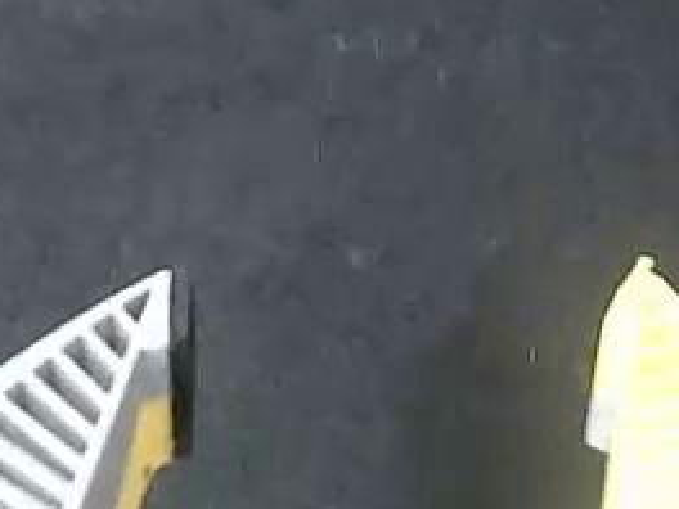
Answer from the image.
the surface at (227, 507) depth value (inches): 7.0
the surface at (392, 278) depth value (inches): 7.4
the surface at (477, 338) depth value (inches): 7.3
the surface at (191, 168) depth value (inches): 7.5
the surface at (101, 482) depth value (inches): 3.9
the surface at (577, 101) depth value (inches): 7.7
